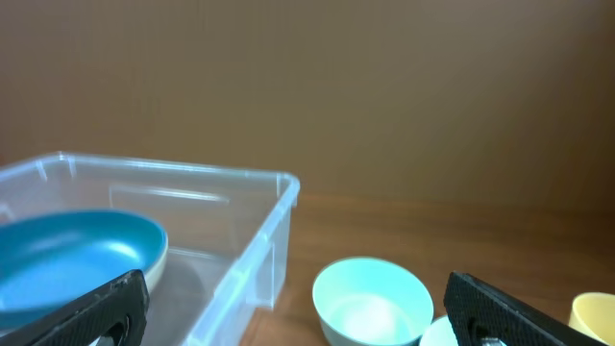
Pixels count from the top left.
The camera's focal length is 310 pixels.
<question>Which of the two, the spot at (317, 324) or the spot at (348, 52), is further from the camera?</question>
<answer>the spot at (348, 52)</answer>
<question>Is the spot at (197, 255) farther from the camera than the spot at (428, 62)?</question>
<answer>nope</answer>
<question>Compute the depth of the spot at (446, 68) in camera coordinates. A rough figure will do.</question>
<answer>53 centimeters</answer>
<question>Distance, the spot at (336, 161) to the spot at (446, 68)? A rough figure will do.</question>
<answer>25 centimeters</answer>
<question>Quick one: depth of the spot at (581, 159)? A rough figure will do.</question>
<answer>56 centimeters</answer>
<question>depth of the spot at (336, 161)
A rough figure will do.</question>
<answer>62 centimeters</answer>
